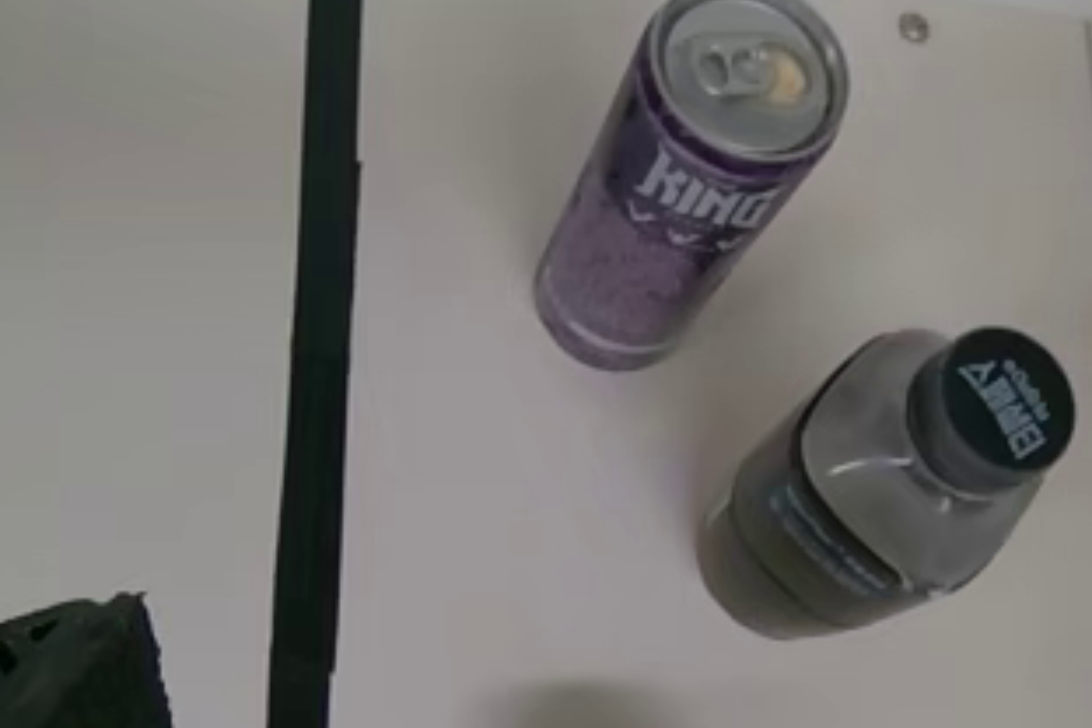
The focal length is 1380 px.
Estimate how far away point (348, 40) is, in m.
0.485
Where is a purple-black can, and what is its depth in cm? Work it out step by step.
Location: (736, 85)
Edge pixels: (600, 137), (773, 215)
Apparent size = √((773 − 600)² + (215 − 137)²) = 190 px
True size ≈ 5.3 cm
Depth = focal length × true size / apparent size = 1380 × 5.3 / 190 = 38.5 cm
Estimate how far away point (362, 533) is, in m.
0.445
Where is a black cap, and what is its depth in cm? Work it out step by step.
Location: (992, 386)
Edge pixels: (994, 330), (994, 488)
Apparent size = 488 − 330 = 158 px
True size ≈ 4.0 cm
Depth = focal length × true size / apparent size = 1380 × 4.0 / 158 = 34.9 cm
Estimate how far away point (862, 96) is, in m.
0.550
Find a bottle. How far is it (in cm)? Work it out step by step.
Location: (890, 488)
Edge pixels: (809, 401), (974, 573)
Apparent size = √((974 − 809)² + (573 − 401)²) = 238 px
True size ≈ 6.4 cm
Depth = focal length × true size / apparent size = 1380 × 6.4 / 238 = 37.1 cm
